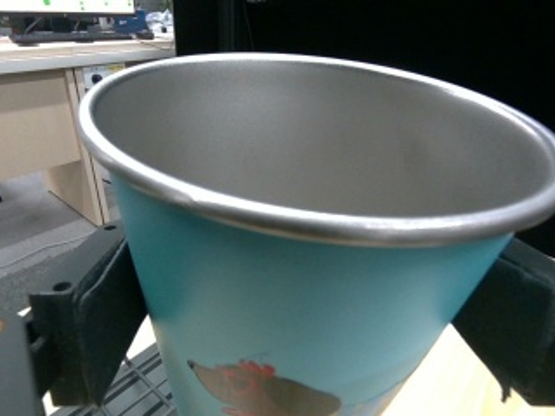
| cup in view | Yep |
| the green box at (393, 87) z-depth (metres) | Not in this picture |
